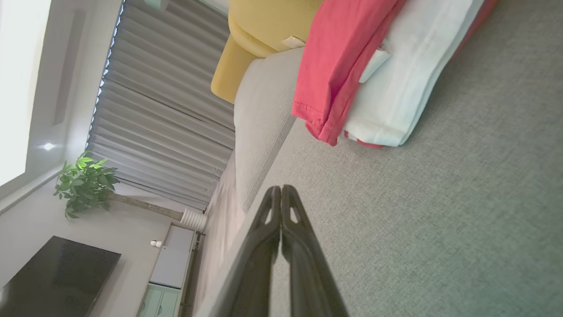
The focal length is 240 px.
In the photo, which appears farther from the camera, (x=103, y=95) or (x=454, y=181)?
(x=103, y=95)

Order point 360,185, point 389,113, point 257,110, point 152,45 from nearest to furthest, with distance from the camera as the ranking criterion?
point 389,113
point 360,185
point 257,110
point 152,45

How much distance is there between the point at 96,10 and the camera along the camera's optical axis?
9.920 ft

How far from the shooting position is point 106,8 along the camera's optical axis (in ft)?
9.98

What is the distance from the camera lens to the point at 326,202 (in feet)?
0.75

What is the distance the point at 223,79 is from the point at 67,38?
1948 millimetres

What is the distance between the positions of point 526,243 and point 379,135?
103 millimetres

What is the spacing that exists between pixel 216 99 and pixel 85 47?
181.3cm

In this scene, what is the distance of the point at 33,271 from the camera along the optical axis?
197.9cm

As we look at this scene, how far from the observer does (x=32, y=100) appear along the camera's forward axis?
2491 millimetres

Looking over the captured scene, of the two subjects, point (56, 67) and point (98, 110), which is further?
point (98, 110)

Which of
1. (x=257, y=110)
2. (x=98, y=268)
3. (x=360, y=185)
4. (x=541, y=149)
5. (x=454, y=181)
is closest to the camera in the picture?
(x=541, y=149)

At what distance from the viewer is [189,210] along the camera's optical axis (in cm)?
354.7

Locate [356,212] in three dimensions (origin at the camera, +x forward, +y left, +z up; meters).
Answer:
(0.191, -0.061, -0.044)

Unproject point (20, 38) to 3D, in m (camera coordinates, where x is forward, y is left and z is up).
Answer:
(2.119, 2.456, 1.141)

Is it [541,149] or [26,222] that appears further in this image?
[26,222]

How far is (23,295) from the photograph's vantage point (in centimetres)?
177.2

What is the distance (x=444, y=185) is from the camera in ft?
0.46

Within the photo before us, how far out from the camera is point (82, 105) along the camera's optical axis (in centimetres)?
336.2

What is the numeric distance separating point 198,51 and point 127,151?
6.350 feet

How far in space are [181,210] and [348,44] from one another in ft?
13.74

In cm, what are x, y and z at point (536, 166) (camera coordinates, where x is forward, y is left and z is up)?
(10.7, -12.0, -0.4)

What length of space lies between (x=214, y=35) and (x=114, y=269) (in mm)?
3225
